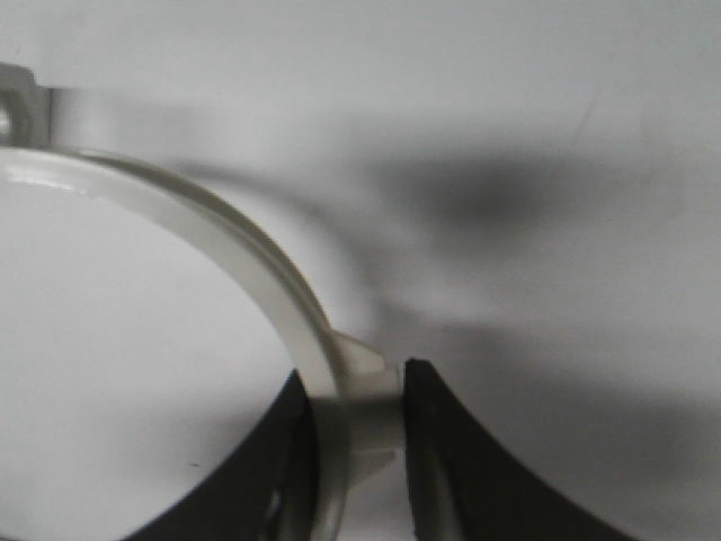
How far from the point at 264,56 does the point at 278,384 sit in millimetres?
89

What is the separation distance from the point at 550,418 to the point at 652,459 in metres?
0.031

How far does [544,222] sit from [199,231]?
96 mm

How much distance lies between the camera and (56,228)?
0.153 metres

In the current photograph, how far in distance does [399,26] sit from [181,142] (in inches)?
2.59

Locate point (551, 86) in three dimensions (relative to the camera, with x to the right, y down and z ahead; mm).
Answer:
(52, -45, 148)

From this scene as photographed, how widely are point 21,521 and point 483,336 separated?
0.141 metres

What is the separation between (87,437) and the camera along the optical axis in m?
0.157

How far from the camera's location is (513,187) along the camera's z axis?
0.493ft

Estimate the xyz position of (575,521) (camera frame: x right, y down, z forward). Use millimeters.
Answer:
(24, 30, 63)

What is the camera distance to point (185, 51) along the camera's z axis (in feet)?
0.488

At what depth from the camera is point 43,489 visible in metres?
0.158

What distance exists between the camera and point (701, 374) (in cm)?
15.3

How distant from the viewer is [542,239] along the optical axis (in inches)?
5.95

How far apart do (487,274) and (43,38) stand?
135 millimetres

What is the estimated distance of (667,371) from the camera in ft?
0.503

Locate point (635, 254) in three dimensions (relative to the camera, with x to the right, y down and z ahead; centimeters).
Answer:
(7.5, -0.1, 15.1)

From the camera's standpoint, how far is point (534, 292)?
152 mm
